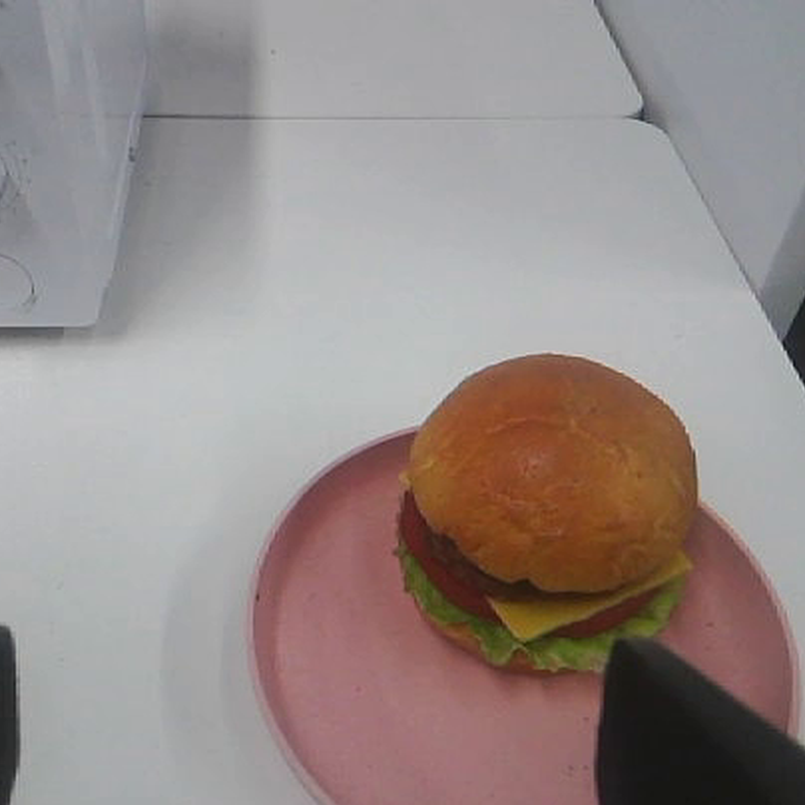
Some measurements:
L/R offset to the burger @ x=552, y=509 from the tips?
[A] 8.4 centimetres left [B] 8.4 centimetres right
B
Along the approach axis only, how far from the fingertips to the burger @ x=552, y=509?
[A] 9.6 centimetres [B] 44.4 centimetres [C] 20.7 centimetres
C
